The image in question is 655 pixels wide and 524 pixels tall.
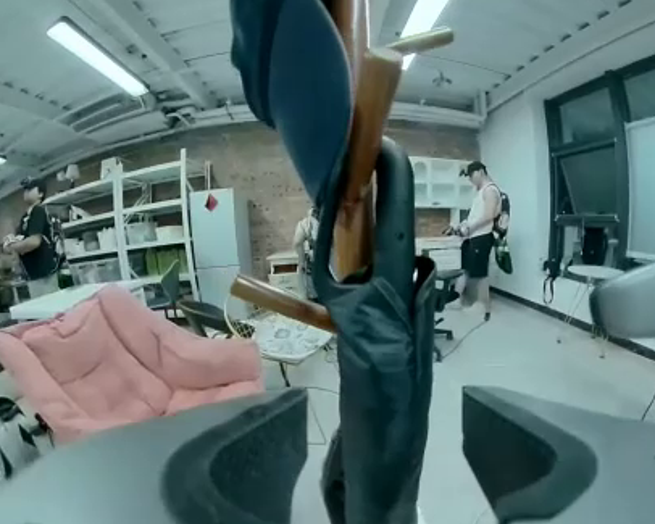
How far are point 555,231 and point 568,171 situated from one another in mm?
718

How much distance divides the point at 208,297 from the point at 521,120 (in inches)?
158.37

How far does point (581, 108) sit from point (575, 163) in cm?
64.2

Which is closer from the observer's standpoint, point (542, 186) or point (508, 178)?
point (542, 186)

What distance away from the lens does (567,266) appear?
1.822 metres

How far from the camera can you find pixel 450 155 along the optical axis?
9.438 feet

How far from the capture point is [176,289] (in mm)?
2341

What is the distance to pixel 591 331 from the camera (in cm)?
134.1

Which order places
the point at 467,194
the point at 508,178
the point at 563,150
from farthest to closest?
the point at 467,194 → the point at 508,178 → the point at 563,150

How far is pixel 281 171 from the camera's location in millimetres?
2967

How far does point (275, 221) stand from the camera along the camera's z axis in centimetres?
302.1

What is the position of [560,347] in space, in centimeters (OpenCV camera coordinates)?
(180.3, 68.5, 129.9)

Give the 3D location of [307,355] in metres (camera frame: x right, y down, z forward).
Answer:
(-0.094, 0.394, 1.005)

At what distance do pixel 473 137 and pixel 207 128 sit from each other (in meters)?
3.565

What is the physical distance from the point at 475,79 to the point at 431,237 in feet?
6.631

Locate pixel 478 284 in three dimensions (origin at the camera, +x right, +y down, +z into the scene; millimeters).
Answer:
(1544, 230, 2185)

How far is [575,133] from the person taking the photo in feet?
5.356

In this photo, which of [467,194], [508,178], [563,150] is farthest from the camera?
[467,194]

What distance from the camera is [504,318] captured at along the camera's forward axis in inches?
79.50

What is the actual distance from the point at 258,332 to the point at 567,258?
10.354 ft

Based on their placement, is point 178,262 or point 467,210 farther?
point 467,210

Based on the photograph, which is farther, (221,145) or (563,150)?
(221,145)

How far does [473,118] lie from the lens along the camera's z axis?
8.287ft
